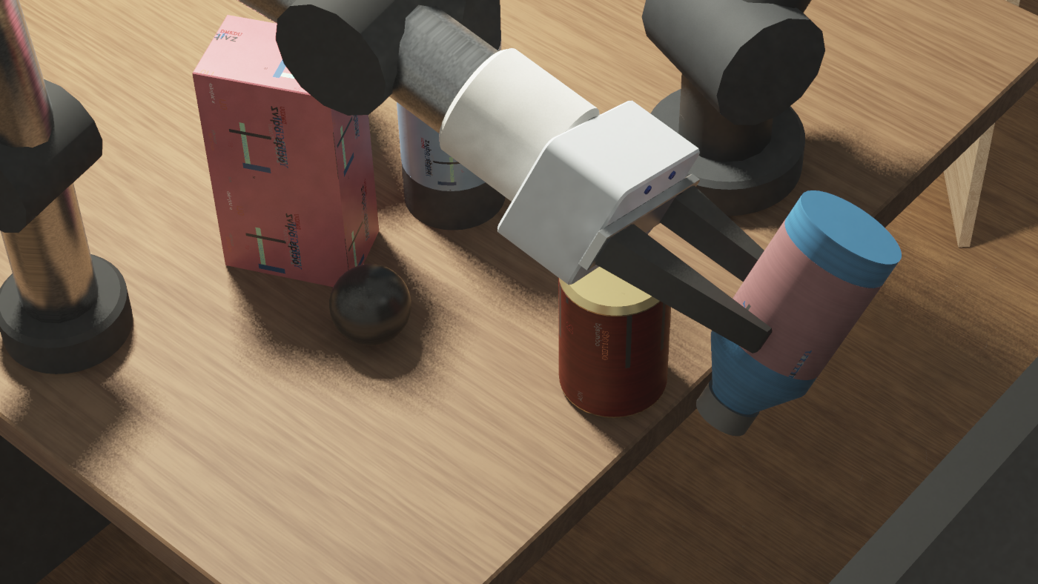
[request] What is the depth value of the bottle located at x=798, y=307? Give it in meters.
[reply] About 1.00 m.
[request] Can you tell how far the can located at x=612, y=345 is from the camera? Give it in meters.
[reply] About 1.34 m.
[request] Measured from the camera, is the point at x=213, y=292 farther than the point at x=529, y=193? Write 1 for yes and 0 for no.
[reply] 1
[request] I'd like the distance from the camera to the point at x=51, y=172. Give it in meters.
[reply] About 1.32 m.
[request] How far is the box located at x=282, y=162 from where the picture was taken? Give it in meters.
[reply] About 1.40 m.
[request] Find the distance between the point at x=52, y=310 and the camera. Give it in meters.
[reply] About 1.41 m.
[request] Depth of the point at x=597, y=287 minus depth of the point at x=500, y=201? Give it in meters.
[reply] About -0.20 m.
